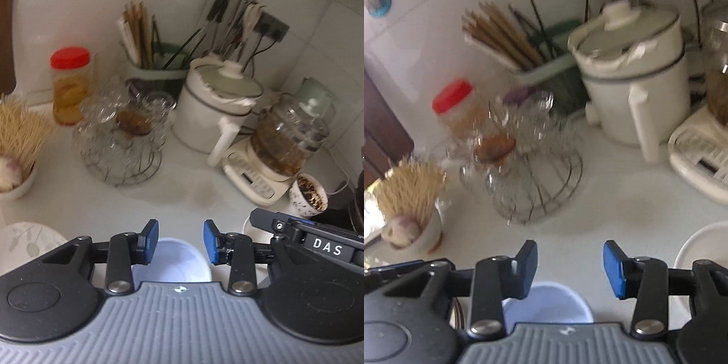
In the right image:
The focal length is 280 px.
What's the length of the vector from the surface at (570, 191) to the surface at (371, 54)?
Somewhere around 507 mm.
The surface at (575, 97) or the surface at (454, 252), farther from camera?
The surface at (575, 97) is more distant.
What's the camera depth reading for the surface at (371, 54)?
462 mm, roughly.
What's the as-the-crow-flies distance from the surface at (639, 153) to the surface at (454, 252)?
It comes to 352 mm.
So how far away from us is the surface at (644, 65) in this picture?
317 mm, roughly.
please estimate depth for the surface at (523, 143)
Approximately 384 mm.
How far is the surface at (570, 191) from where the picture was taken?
It's about 431 mm away.
